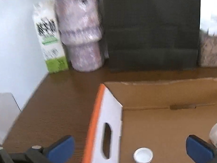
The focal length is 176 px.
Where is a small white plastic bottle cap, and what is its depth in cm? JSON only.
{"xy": [143, 156], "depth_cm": 27.4}
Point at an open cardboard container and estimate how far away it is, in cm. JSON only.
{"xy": [179, 91], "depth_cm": 34.6}
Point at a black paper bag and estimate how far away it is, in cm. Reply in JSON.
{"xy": [151, 13], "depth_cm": 42.0}
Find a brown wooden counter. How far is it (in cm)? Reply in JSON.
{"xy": [66, 96], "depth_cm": 44.1}
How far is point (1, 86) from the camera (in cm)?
73.5
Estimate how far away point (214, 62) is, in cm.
49.0
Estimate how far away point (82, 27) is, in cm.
43.6
